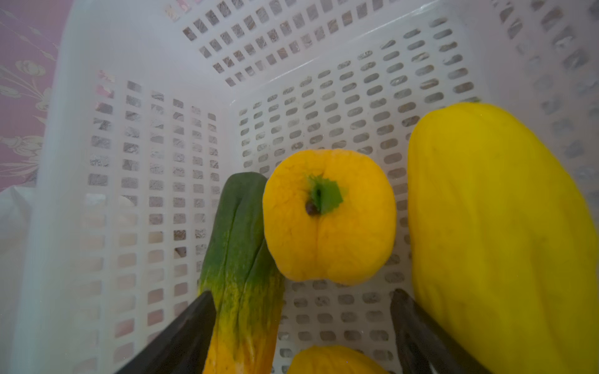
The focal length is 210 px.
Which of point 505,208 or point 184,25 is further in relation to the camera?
point 184,25

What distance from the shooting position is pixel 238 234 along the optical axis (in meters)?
0.12

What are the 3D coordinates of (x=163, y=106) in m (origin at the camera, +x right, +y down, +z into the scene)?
(-0.097, -0.050, 0.148)

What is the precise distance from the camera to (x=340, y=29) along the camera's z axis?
0.15 meters

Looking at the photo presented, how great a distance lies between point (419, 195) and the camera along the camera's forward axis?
8.6cm

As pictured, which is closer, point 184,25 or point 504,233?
point 504,233

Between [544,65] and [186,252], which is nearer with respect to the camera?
[544,65]

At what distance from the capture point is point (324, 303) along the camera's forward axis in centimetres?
14.0

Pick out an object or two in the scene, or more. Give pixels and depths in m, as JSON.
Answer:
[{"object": "basket", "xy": [136, 81], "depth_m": 0.137}]

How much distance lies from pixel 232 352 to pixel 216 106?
170mm

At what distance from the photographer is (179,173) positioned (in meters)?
0.15

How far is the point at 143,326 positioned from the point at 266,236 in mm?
84

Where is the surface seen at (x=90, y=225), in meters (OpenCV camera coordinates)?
(-0.106, 0.020, 0.106)

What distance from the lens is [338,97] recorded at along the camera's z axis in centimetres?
15.8

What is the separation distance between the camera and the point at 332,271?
0.293 ft

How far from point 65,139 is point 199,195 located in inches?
2.87

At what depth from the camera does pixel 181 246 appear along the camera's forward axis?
13.8 cm
